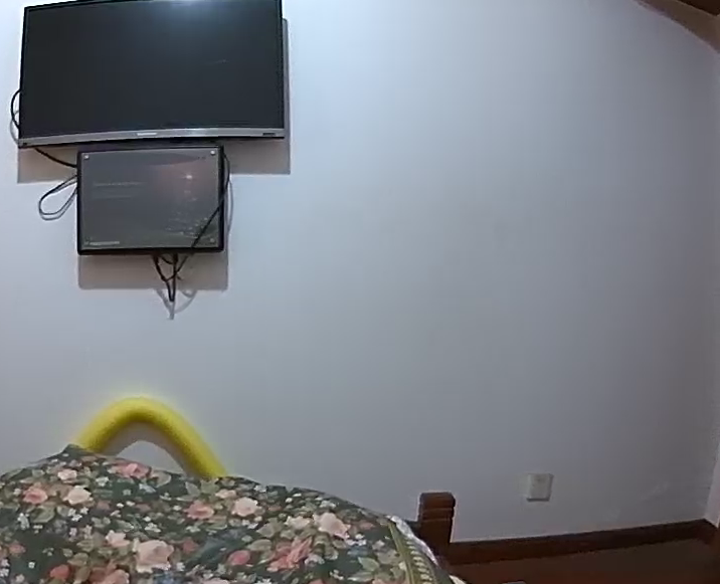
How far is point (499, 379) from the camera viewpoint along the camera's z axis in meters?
1.88

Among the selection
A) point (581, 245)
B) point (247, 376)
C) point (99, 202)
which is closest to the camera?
point (99, 202)

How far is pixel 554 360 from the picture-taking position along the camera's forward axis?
6.317 feet

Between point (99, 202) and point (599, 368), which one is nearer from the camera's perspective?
point (99, 202)

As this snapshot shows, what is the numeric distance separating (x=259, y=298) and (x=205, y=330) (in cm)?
17.5

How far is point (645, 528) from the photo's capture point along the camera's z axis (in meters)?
2.08

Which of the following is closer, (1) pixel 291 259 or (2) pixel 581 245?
(1) pixel 291 259

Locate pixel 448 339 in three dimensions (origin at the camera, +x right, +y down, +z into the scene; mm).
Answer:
(265, 133, 1836)

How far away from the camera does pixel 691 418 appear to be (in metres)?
2.09

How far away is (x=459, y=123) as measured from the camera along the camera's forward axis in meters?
1.81

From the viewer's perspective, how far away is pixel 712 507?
2118mm

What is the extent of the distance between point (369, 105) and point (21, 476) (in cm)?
135.2

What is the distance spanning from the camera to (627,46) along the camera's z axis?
1.95 m

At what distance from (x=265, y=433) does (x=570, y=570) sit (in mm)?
1158

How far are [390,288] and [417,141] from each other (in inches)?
17.41

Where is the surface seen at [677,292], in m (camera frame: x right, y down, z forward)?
(1.147, -0.054, 2.032)

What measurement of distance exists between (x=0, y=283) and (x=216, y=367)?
0.67m

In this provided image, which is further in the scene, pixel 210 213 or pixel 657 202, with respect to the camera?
pixel 657 202

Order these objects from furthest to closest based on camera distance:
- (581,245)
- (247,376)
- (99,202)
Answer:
(581,245)
(247,376)
(99,202)

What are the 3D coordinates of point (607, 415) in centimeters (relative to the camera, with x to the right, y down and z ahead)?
(86.6, 37.7, 199.2)

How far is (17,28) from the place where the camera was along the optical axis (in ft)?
5.00

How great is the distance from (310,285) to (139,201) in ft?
1.71

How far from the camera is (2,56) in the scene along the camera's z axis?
4.985 ft
